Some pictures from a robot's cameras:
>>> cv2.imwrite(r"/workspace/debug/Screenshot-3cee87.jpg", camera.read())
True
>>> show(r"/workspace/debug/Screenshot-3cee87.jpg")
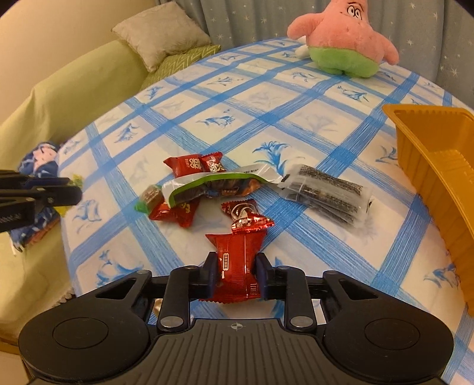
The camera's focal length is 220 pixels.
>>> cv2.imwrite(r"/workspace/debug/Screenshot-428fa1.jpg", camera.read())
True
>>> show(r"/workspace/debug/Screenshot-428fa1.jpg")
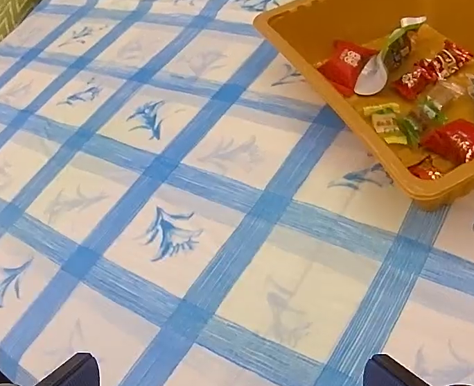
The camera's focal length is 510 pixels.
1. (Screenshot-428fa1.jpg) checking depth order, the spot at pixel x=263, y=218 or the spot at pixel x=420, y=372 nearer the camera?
Going with the spot at pixel x=420, y=372.
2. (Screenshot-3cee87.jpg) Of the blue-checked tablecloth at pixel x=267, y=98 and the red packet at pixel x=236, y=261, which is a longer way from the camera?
The farther one is the blue-checked tablecloth.
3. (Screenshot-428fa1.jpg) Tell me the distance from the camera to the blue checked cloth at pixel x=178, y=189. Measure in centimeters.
The camera is 44.7 cm from the blue checked cloth at pixel x=178, y=189.
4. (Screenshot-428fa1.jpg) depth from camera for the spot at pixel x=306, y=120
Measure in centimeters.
The depth is 46.9 cm.
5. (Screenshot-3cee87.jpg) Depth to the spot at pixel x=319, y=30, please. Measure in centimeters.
Roughly 30.5 cm.
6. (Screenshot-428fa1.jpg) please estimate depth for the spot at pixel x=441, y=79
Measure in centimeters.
It's about 44.9 cm away.
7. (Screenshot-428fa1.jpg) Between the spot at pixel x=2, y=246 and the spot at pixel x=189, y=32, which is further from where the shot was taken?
That's the spot at pixel x=189, y=32.
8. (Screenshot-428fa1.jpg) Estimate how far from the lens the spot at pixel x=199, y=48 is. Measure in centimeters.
About 58.9 cm from the camera.
